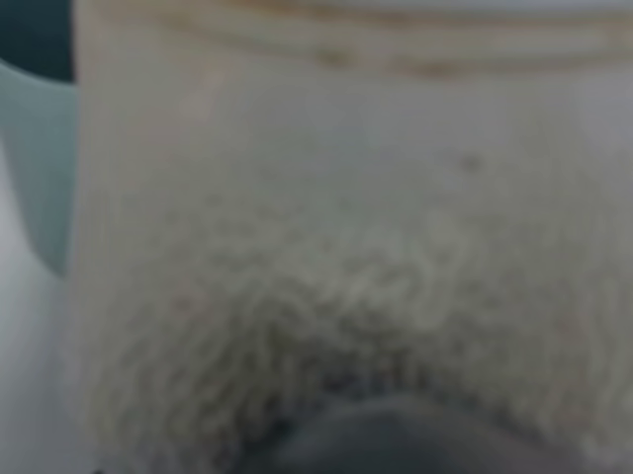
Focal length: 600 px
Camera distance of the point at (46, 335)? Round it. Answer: 19 cm.
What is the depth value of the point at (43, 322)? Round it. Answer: 20 cm.
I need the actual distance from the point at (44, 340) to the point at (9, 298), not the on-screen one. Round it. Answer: 2 cm.
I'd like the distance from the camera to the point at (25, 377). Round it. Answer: 18 cm.
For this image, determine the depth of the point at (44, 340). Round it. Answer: 19 cm.
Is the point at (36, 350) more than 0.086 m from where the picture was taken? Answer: Yes.
